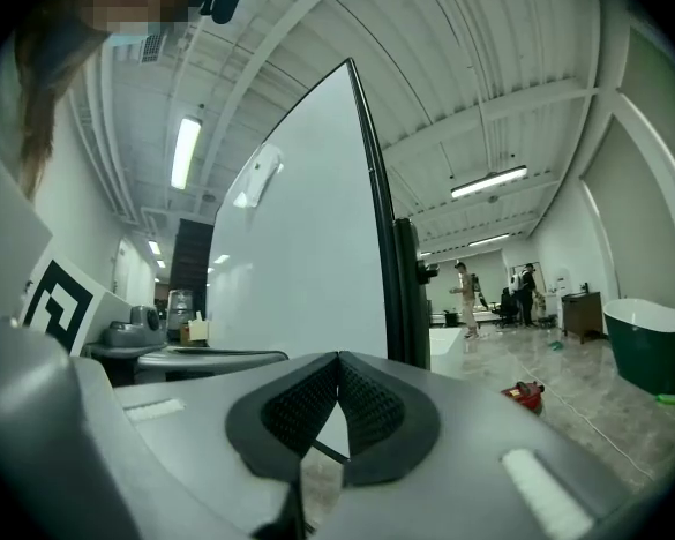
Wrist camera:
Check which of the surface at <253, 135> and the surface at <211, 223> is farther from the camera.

the surface at <211, 223>

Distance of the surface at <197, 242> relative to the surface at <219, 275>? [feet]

roughly 10.7 feet

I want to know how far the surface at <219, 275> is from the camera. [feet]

Approximately 2.1 feet.

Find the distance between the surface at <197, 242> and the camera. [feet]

Its depth is about 9.6 feet.

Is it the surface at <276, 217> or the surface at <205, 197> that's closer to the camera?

The closer one is the surface at <276, 217>.

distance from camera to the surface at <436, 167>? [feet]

The surface at <436, 167> sits about 6.5 feet away.

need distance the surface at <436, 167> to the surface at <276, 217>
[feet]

Roughly 8.4 feet in a straight line.

